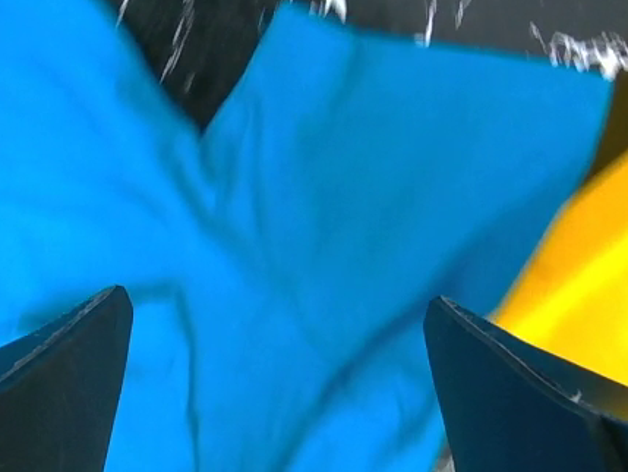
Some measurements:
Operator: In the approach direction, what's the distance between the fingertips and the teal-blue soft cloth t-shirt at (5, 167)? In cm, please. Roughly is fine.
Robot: 8 cm from the fingertips.
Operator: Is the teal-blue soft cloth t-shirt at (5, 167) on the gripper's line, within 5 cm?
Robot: no
